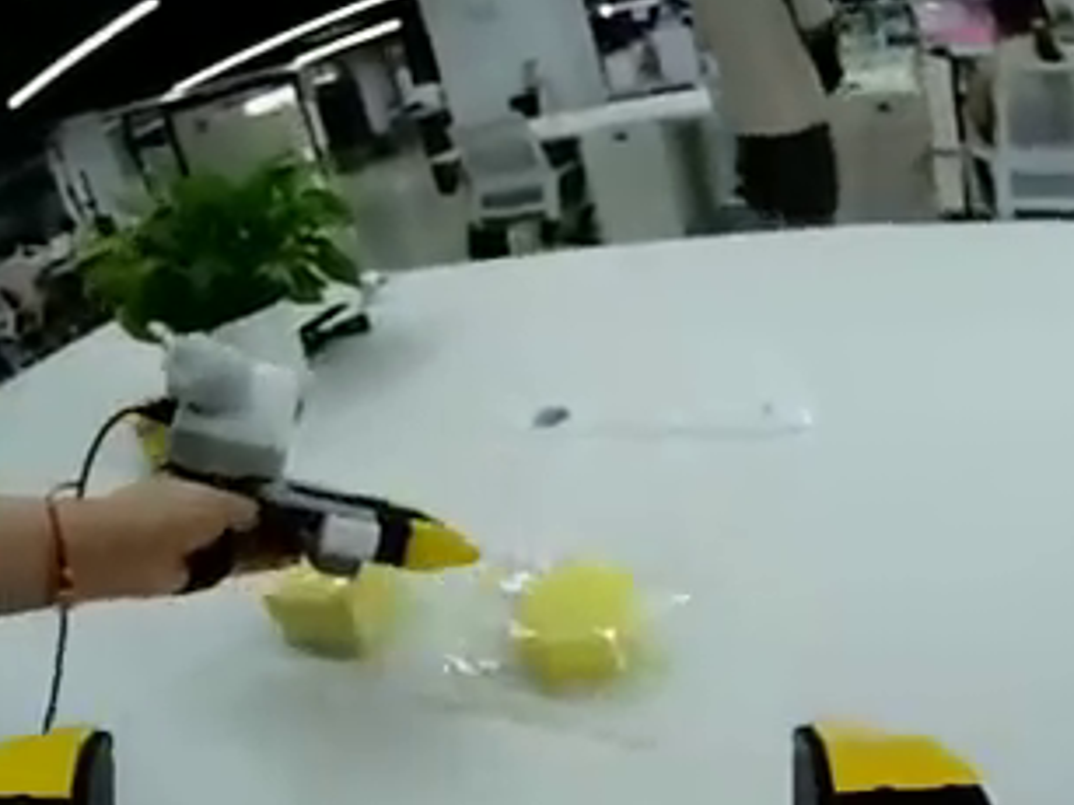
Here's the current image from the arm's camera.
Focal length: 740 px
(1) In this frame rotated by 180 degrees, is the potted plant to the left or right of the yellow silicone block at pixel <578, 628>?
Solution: Right
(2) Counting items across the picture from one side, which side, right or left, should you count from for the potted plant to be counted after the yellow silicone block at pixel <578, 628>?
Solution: Right
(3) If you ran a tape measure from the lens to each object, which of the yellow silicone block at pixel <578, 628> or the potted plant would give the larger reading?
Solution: The potted plant
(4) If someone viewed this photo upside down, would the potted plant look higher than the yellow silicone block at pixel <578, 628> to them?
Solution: No
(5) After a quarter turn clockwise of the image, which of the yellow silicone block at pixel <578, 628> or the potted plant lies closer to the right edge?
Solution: The potted plant
